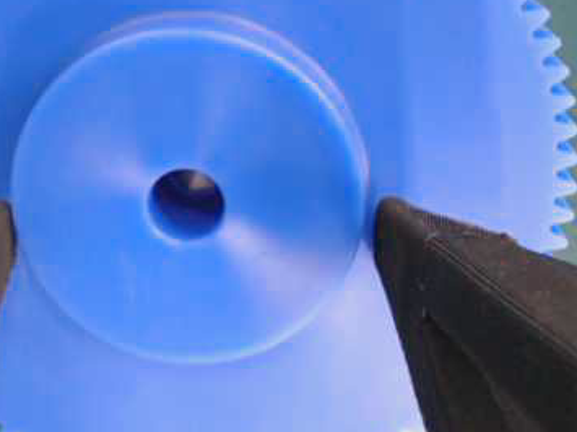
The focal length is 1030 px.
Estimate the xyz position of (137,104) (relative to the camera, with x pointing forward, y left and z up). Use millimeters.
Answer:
(151, 22, 16)

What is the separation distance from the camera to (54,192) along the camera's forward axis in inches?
6.14

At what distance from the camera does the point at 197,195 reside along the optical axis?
165 millimetres

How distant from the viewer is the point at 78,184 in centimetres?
15.6

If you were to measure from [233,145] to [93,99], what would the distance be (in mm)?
22

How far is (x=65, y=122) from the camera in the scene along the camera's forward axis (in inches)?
5.99

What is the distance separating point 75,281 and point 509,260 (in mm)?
69

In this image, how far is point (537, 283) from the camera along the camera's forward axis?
119mm

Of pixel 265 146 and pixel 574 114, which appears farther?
pixel 574 114

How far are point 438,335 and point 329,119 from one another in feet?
0.117

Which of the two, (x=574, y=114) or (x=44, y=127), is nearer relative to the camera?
(x=44, y=127)

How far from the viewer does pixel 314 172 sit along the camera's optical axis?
6.11 inches

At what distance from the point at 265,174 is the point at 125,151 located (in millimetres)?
21

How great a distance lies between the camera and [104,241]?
0.159 meters

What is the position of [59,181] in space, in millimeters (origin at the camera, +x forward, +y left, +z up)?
(155, 35, 5)

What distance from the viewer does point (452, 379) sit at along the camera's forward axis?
5.45 inches

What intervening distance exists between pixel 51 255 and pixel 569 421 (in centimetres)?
9.0

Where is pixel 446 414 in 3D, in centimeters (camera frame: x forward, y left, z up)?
(13.6, -2.0, -2.6)

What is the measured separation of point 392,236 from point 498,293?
0.038 metres

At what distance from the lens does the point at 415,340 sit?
14.6 cm
